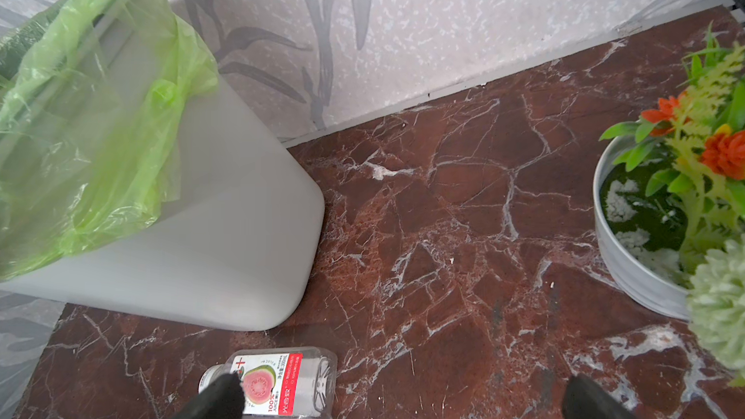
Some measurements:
Q: Along the approach direction, how far is the flower pot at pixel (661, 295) past the fingertips? Measure in centimeters.
A: 9.2 centimeters
Q: quick check: the potted plant at pixel (736, 194) left or right of the tool tip
A: Right
Q: How far away is the guava-label bottle at pixel (286, 377) from the hand's fingertips? Measure in centimeters.
A: 28.2 centimeters
